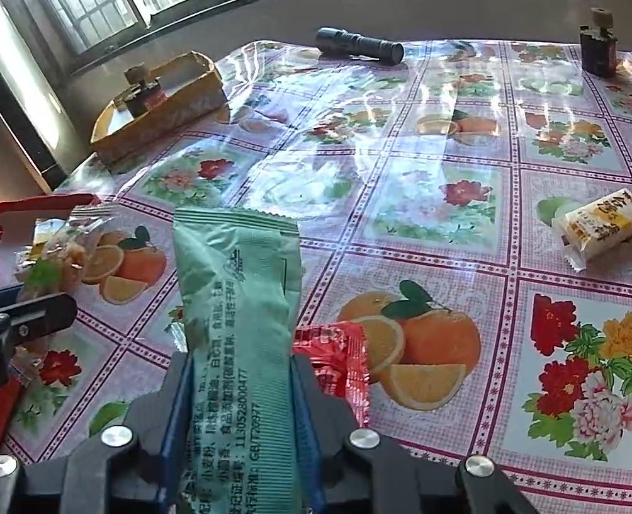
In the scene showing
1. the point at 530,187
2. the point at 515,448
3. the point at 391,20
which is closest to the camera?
the point at 515,448

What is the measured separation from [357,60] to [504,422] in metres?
0.55

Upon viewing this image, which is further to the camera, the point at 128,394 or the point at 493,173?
the point at 493,173

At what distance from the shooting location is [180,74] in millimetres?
635

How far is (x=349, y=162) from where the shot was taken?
353mm

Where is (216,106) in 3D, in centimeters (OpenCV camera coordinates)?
(-11.9, -19.2, 45.3)

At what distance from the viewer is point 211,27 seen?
4.186 feet

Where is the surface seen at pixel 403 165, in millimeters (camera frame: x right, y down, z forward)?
(79, -79, 330)

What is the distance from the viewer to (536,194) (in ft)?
0.87

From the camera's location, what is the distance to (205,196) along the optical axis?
358 millimetres

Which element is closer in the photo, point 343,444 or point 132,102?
point 343,444

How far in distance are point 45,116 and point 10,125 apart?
0.640 feet

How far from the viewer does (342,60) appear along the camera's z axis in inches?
22.24

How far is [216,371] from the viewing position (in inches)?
3.98

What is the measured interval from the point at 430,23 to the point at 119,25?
1549mm

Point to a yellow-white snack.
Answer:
(604, 226)

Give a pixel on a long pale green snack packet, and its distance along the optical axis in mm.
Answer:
(239, 333), 110 mm

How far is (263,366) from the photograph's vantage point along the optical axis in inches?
4.17

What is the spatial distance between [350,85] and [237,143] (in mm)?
193
